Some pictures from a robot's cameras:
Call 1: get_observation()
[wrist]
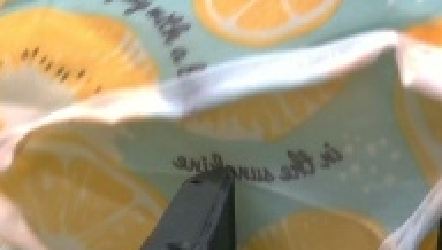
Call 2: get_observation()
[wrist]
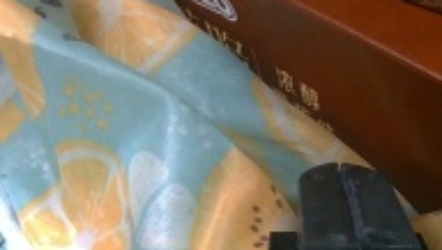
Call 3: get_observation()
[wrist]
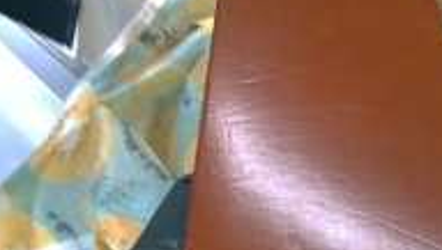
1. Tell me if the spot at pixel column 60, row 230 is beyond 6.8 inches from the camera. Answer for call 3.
Yep.
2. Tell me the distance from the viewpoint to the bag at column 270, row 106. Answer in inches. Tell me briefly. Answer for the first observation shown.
Depth: 3.7 inches.
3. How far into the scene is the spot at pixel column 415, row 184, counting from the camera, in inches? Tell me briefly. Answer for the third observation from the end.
Maybe 3.6 inches.
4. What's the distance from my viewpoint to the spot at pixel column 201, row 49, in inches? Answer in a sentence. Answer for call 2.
It's about 5.1 inches away.
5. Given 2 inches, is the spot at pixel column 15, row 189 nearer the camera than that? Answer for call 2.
Nope.
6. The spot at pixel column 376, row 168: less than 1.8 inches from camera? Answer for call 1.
Nope.
